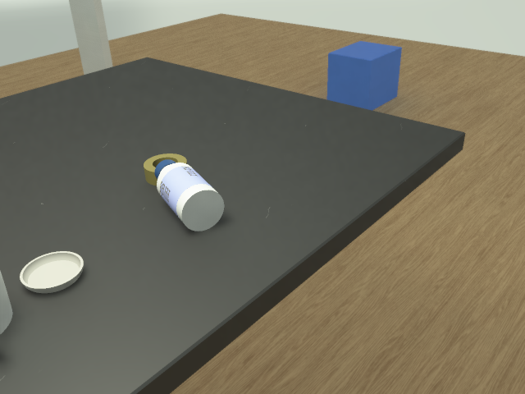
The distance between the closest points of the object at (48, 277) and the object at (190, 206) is 10.4 cm.
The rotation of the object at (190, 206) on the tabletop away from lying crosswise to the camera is 60 degrees.
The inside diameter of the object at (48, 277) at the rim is 5.2 cm.
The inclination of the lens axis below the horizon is 30 degrees.
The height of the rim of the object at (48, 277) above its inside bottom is 0.7 cm.
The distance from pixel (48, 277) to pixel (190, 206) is 15.1 cm.
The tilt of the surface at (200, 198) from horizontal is 90 degrees.
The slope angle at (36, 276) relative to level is 0 degrees.
